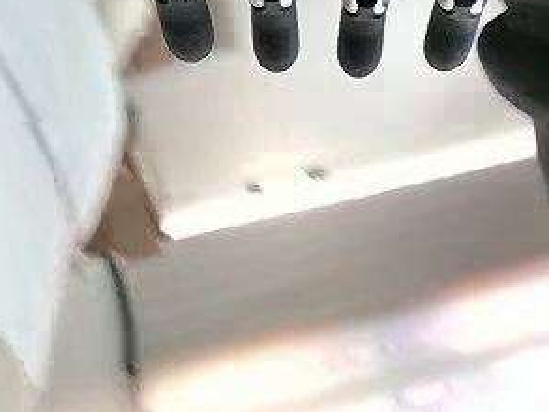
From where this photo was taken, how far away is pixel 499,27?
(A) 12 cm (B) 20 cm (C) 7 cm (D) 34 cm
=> (C) 7 cm
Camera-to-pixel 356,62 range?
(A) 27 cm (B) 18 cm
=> (B) 18 cm
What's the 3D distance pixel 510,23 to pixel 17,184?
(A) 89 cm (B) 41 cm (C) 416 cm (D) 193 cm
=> (A) 89 cm
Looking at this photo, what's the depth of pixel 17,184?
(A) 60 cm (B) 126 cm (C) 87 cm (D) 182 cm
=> (C) 87 cm
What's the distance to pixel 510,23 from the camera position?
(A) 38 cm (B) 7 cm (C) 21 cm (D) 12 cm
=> (B) 7 cm
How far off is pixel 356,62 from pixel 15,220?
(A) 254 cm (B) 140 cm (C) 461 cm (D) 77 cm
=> (D) 77 cm
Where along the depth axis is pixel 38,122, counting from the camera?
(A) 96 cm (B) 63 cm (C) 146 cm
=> (A) 96 cm
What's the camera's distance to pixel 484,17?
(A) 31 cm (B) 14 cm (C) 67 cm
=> (B) 14 cm
